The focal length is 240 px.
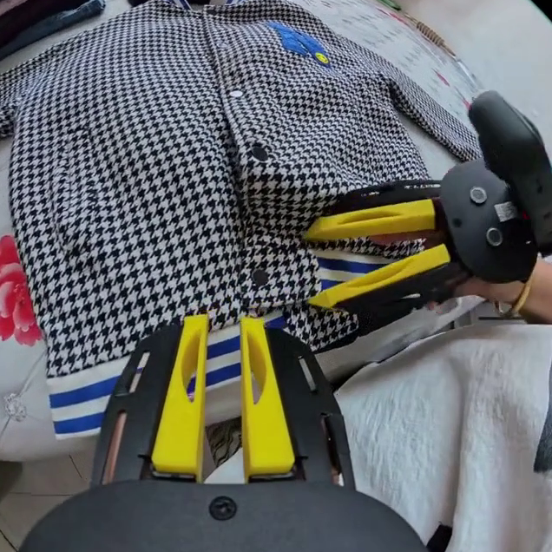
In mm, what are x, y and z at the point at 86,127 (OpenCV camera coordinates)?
(-269, -245, 266)

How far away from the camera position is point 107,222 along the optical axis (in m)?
0.249

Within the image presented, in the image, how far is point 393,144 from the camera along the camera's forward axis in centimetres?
46.2

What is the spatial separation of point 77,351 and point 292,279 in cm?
27.6

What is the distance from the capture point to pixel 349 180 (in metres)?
0.348

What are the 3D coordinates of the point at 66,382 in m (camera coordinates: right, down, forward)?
(-0.232, 0.111, 0.187)

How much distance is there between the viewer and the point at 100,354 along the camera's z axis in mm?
210

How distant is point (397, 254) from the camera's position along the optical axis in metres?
0.376

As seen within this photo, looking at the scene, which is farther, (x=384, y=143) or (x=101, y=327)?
(x=384, y=143)

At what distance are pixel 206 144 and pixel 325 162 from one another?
162 millimetres

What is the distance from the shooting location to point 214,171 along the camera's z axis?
30.0 centimetres

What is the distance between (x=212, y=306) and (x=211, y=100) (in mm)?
340

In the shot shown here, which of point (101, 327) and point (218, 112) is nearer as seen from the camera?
point (101, 327)

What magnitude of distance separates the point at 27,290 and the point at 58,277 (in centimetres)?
9.9

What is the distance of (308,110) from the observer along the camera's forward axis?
0.393 metres

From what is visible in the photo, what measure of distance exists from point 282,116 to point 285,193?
0.554ft

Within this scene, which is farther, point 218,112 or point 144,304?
point 218,112

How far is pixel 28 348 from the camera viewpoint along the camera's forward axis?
211 millimetres

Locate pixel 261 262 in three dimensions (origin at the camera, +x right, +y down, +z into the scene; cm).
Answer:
(-1.8, -1.7, 30.9)

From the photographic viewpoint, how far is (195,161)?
11.53 inches

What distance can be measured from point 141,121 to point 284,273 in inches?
11.74
